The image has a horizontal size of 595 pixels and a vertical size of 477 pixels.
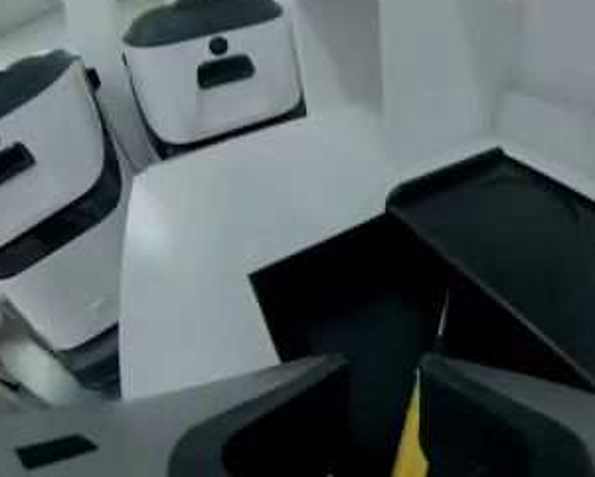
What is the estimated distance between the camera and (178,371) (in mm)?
230

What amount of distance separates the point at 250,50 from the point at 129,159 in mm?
817

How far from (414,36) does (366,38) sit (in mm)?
285

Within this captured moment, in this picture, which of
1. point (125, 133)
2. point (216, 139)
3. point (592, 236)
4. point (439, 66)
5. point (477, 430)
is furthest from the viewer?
point (125, 133)

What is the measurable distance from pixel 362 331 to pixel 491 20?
0.422 meters

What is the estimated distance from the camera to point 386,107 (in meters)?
0.330

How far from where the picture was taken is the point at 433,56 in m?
0.297

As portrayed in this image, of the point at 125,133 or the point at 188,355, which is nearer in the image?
the point at 188,355

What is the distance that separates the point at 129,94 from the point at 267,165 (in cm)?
105.1

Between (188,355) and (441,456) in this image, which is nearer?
(441,456)

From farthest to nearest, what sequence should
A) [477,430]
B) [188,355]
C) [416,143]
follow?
[416,143], [188,355], [477,430]

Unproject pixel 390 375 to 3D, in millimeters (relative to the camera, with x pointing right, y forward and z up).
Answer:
(56, 180, -90)

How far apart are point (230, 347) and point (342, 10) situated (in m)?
0.563

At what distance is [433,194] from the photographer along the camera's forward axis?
0.205m

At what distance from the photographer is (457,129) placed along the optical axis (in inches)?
14.64

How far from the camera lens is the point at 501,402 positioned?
55 millimetres

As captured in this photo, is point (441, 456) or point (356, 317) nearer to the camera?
point (441, 456)

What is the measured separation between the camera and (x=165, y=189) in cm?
47.3

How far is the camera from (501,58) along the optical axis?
1.058 ft

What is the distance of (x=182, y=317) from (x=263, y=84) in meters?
0.802

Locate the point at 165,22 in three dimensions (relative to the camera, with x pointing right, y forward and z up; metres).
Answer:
(-0.399, 0.720, 0.571)

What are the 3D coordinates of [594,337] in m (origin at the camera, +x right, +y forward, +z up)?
(0.140, 0.097, -0.054)

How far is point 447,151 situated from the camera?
37.9cm
